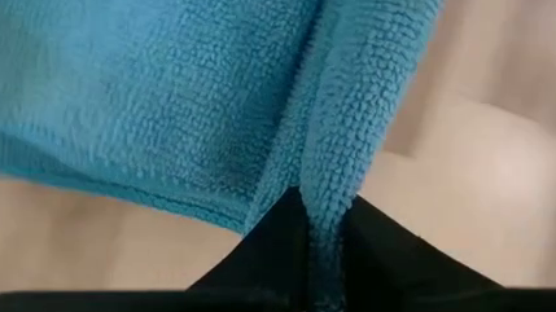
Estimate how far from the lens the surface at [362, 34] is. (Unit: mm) The depth is 96 millimetres.
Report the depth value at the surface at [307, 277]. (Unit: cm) It's 8.4 centimetres away.
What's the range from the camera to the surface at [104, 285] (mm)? Looks like 140 millimetres.
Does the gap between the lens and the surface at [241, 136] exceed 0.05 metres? yes
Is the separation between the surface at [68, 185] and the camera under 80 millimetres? no
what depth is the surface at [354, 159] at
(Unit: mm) 92 millimetres, roughly.
